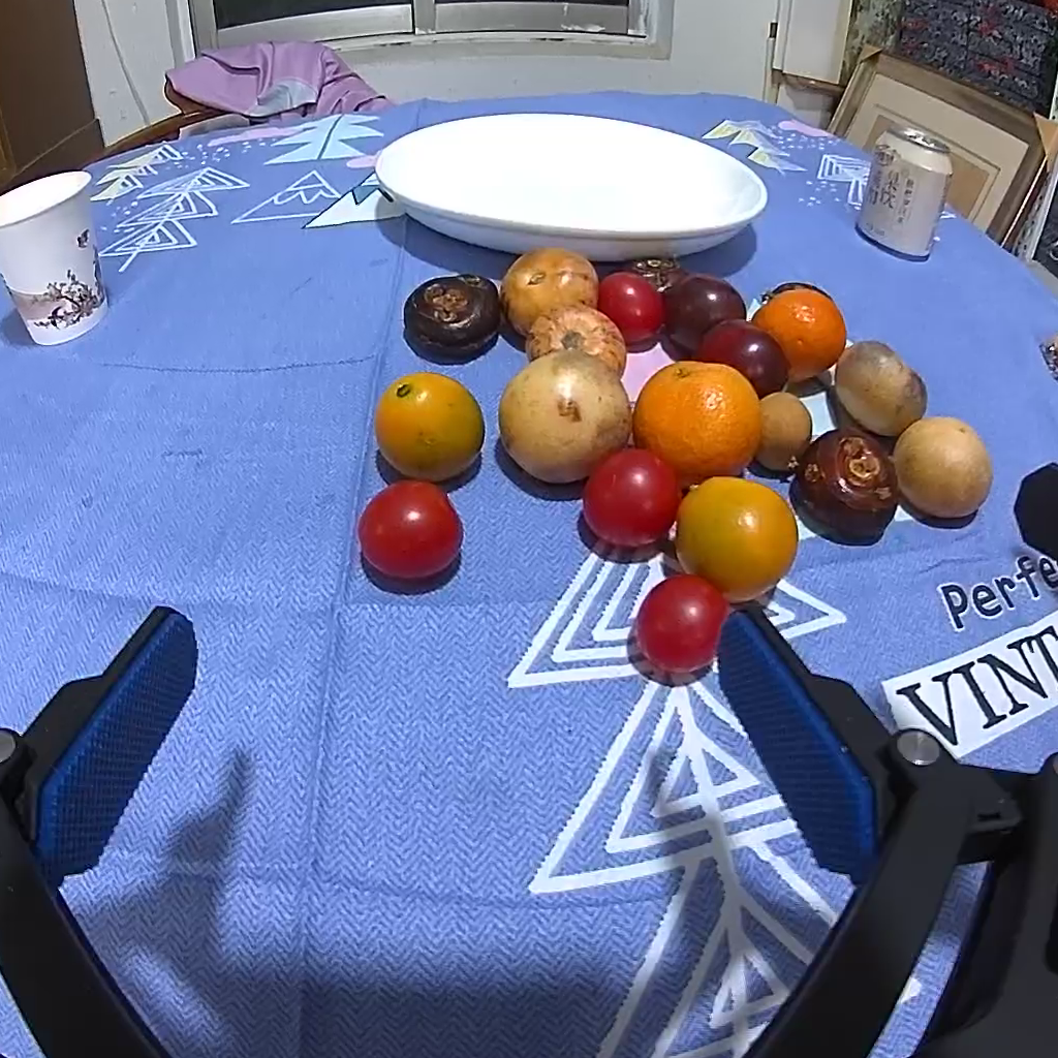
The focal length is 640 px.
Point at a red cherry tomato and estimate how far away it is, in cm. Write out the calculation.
Position in the image: (410, 532)
Edge pixels: (363, 555), (454, 510)
Apparent span = √((454 - 363)² + (555 - 510)²) = 102 px
Actual span ≈ 3.0 cm
Depth = focal length · actual span / apparent span = 640 · 3.0 / 102 = 18.8 cm
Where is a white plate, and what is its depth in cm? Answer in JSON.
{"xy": [594, 187], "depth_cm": 43.0}
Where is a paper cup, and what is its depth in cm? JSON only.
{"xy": [37, 229], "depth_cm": 26.6}
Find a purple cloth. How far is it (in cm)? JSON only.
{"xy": [272, 80], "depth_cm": 101.3}
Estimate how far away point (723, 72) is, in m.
1.316
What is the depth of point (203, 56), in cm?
100.0
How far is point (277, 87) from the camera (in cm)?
101.5
